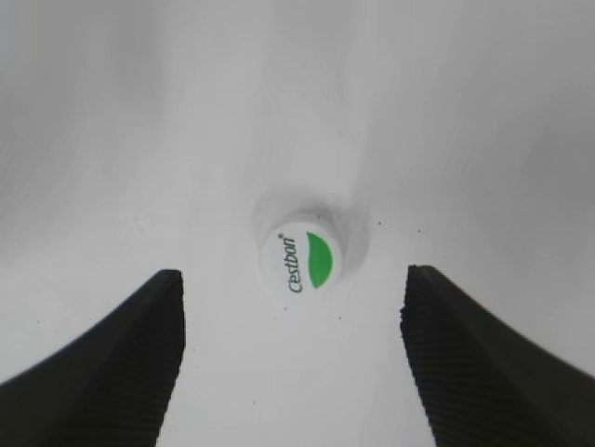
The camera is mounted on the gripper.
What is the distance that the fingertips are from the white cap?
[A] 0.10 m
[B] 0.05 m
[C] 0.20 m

B

